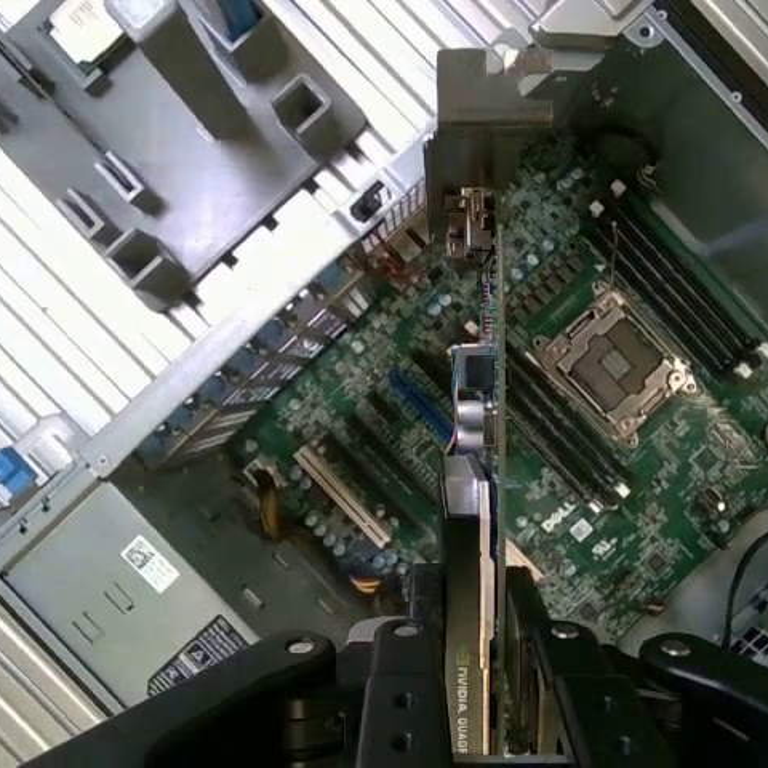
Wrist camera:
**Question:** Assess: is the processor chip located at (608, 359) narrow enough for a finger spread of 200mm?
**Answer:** Yes.

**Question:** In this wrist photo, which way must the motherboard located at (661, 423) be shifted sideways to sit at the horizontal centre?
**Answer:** Left.

